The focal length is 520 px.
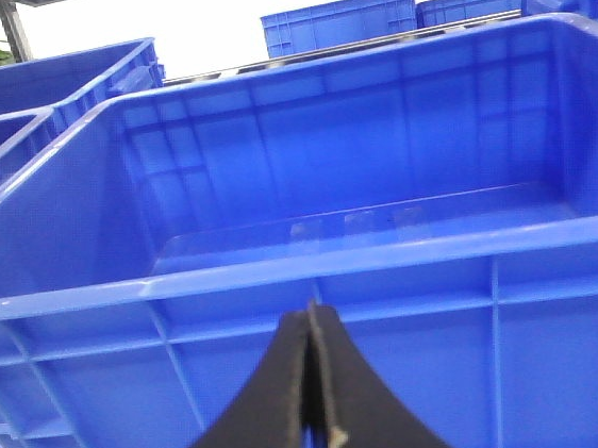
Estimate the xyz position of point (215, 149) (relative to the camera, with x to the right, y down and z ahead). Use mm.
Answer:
(-83, -74, 516)

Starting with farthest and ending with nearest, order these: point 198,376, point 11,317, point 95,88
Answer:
point 95,88, point 198,376, point 11,317

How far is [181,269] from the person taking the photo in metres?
0.52

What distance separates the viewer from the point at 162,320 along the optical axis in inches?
8.73

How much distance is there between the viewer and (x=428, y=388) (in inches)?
9.47

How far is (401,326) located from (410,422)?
0.15 metres

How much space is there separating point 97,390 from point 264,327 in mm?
92

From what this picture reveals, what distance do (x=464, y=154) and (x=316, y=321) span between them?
0.44 meters

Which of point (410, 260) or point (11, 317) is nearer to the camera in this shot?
point (410, 260)

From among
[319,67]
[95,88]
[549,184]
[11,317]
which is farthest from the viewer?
[95,88]

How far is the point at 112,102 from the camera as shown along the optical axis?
49.3 centimetres

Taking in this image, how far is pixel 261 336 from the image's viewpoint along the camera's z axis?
0.740ft

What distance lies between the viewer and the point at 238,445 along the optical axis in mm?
68

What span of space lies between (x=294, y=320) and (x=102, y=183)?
39.5 cm

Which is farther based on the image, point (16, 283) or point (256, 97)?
point (256, 97)

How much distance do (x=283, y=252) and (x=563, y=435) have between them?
300mm

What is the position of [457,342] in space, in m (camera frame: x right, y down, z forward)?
(0.067, 0.050, 0.225)

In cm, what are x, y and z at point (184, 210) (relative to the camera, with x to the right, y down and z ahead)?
(-12.1, -1.5, 55.5)

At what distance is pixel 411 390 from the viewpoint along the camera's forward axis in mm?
241

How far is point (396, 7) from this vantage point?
4.667 ft

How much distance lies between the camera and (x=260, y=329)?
0.22 meters

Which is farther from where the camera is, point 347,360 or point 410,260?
point 410,260

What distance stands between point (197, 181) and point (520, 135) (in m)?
0.32
